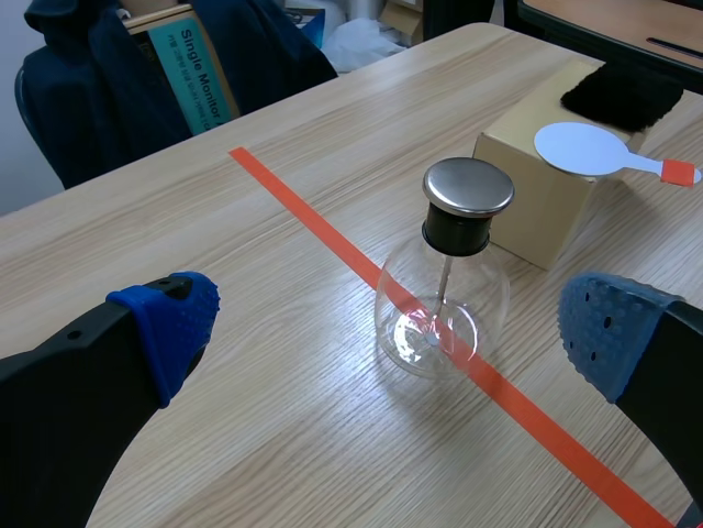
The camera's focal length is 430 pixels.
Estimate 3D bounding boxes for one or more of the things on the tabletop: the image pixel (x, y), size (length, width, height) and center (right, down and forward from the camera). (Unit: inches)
- clear glass bottle: [442, 298]; [3.3, 2.4, 6.1]; [2.3, 0.7, 11.1] in

